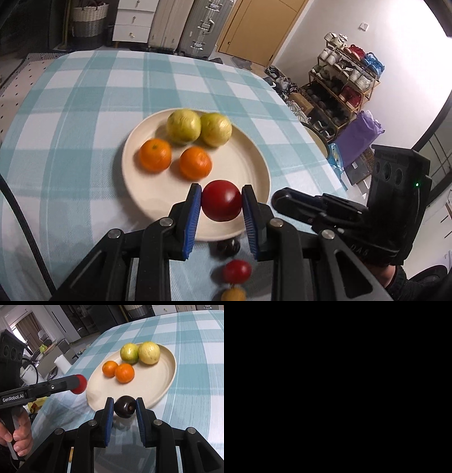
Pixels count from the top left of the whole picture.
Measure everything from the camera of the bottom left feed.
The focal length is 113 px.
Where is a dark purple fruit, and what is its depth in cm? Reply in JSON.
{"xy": [125, 406], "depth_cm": 11.1}
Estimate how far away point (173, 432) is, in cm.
6.9
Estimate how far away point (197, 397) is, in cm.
14.7
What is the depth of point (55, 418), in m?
0.259
